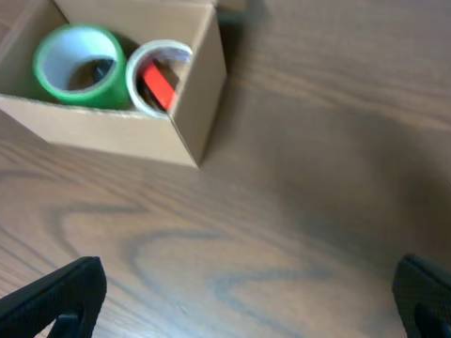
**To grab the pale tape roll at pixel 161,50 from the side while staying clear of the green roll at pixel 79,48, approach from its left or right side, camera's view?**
right

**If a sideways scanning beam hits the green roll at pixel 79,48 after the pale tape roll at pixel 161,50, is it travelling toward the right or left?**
left

